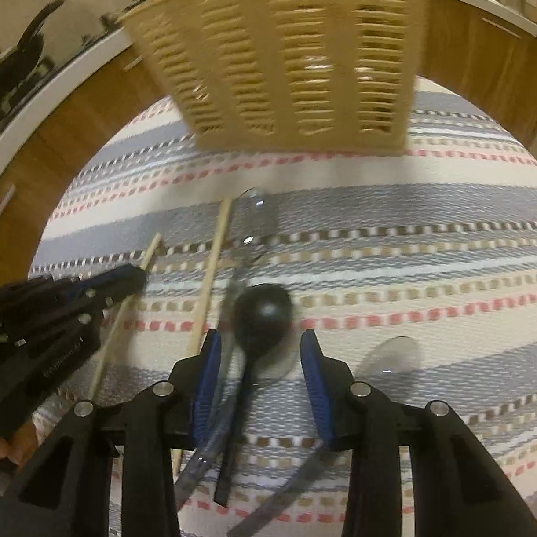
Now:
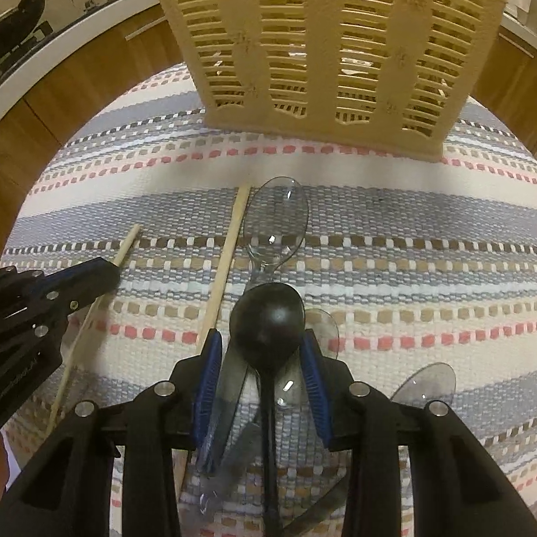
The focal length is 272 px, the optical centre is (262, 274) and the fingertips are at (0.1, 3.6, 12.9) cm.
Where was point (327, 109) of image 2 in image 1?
[290, 124]
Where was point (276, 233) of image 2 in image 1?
[255, 235]
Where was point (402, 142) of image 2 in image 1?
[365, 142]
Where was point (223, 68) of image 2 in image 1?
[200, 100]
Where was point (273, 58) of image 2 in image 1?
[237, 87]
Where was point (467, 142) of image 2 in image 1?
[436, 131]
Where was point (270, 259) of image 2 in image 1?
[248, 257]
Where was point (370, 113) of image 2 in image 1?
[330, 121]
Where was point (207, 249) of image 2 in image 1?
[200, 253]
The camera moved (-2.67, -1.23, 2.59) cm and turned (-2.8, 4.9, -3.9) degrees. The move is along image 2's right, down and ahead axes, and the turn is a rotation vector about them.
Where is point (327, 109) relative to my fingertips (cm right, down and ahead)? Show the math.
In image 1: (290, 124)
Lens distortion: too large to triangulate
Estimated depth ≈ 14.4 cm
Right of the camera ≈ 4.0 cm
Down from the camera ≈ -10.3 cm
From the fingertips = (right, down, depth) − fingertips = (4.0, -10.3, 14.4) − (0.1, 3.6, 12.9) = (3.9, -13.9, 1.5) cm
Between the fingers? no
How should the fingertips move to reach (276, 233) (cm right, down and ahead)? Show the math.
In image 1: (255, 235)
Lens distortion: small
With the camera's turn undone = (255, 235) rotated by (2.8, -4.9, 3.9) degrees = (235, 220)
Shift in x = 235 − 276 = -41 px
Pixels from centre = 235 − 262 = -27 px
Depth = (focal length × move right − pixels from centre × move ahead) / shift = (272 × (-2.67) − (-27) × 2.59) / (-41) = (-726.24 − (-69.93)) / (-41) = -656.31 / (-41) = 16.0 cm
Right of the camera = (x − centre x) × depth / focal length = (276 − 262) × 16.0 / 272 = 0.8 cm
Down from the camera = (y − centre y) × depth / focal length = (233 − 274) × 16.0 / 272 = -2.4 cm
From the fingertips = (right, down, depth) − fingertips = (0.8, -2.4, 16.0) − (0.1, 3.6, 12.9) = (0.7, -6.0, 3.1) cm
Between the fingers? no
